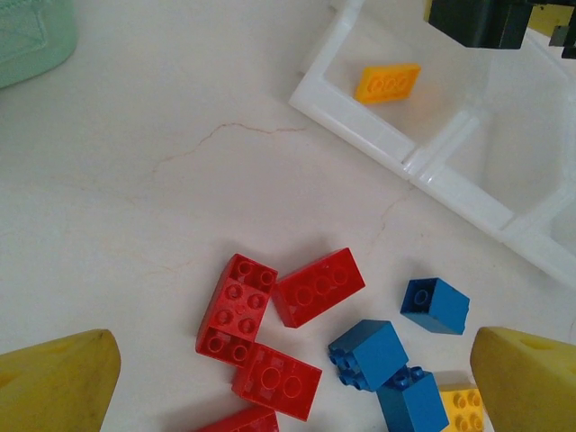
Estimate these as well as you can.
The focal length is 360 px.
If this photo were flipped upside down, would the blue brick at (369, 353) appear above the yellow lego at (382, 83)?
A) no B) yes
Answer: B
If you scatter-plot the objects' pixel coordinates on matplotlib's default y-up axes without inverting them, which of the yellow lego at (382, 83) or the blue brick at (369, 353) is plotted lower?
A) the blue brick B) the yellow lego
Answer: B
